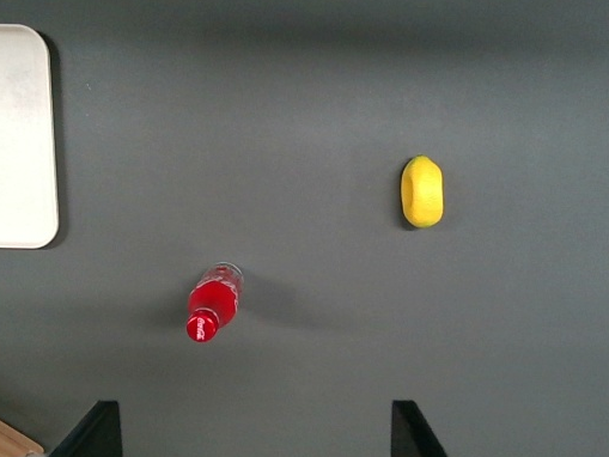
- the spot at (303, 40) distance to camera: 57.4 cm
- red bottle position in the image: (213, 304)
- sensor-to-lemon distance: 55.5 cm
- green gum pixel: Not in view
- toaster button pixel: Toaster button not found
